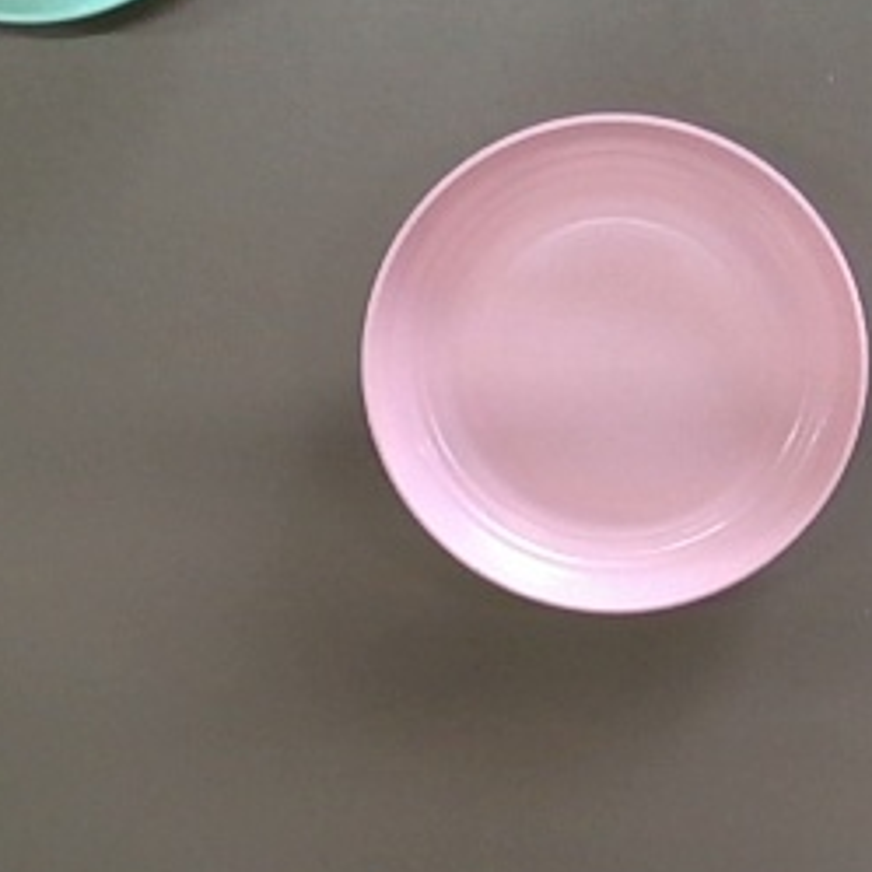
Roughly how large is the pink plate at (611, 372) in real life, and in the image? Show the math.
Physical span ≈ 19.6 cm
Opposite edges: (438, 540), (790, 188)
Span in the image = sqrt((790 - 438)^2 + (540 - 188)^2) = 498 px
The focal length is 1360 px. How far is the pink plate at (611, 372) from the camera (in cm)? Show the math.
Distance from the camera = focal length * physical span / span in the image = 1360 * 19.6 / 498 = 53.5 cm
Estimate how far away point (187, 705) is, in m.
0.60
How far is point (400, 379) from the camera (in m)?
0.54
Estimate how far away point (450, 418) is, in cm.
55.9
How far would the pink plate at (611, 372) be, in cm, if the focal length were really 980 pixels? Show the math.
Distance from the camera = focal length * physical span / span in the image = 980 * 19.6 / 498 = 38.6 cm
